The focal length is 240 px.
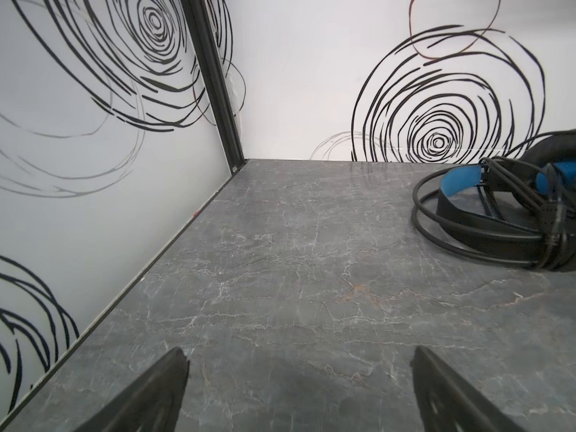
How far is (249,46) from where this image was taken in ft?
1.570

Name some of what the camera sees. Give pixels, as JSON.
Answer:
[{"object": "black cable", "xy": [443, 239]}]

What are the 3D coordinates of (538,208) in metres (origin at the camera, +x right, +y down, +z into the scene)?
(0.248, -0.007, 0.226)

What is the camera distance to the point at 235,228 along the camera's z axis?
0.361 metres

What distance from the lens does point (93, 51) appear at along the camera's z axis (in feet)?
1.022

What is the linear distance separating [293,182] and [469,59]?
1.123ft

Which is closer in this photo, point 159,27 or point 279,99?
point 159,27

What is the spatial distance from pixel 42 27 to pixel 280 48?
330 mm

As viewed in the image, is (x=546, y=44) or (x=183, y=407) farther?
(x=546, y=44)

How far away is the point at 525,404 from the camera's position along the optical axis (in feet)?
0.523

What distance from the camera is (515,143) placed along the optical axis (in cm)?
41.1

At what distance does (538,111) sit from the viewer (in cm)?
38.1

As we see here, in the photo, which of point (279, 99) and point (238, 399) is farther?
point (279, 99)

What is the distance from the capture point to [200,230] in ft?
1.210

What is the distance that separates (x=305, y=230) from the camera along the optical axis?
0.336 metres

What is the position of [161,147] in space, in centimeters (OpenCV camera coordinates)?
(-20.7, -10.5, 40.8)

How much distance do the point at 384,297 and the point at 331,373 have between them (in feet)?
0.289

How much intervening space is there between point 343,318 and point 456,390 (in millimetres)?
174
